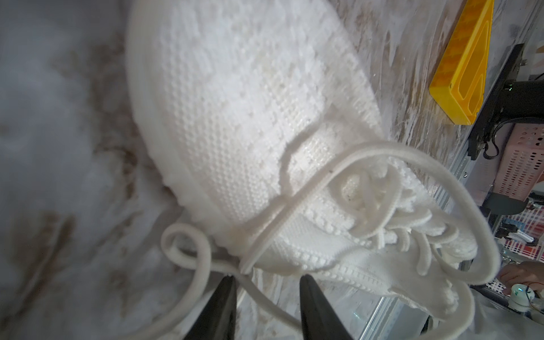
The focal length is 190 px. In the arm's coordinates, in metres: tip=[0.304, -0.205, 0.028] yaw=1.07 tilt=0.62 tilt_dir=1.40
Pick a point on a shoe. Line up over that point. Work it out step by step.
Shoe: at (257, 118)
Going straight down, the gripper lands at: (253, 266)
Offset right in the image ≈ -0.016 m (as if seen from straight overhead; perspective puts the point's pixel right of the landing spot)
Offset up in the image ≈ 0.075 m
Image right, in the arm's axes = (cos(yaw), sin(yaw)) = (cos(1.07), sin(1.07)) = (0.480, 0.877)
Image up, in the arm's axes = (-sin(yaw), cos(yaw)) = (-0.877, 0.480)
Move = offset right × image right + offset up × image up = -0.016 × (0.480, 0.877) + 0.075 × (-0.877, 0.480) = (-0.073, 0.022) m
Goal = tip + move = (0.304, -0.205) + (-0.073, 0.022) = (0.231, -0.183) m
Length of the move = √((-0.073)² + 0.022²) = 0.076 m
Lined up before moving (within 0.02 m)? 0.076 ≥ 0.02, so no
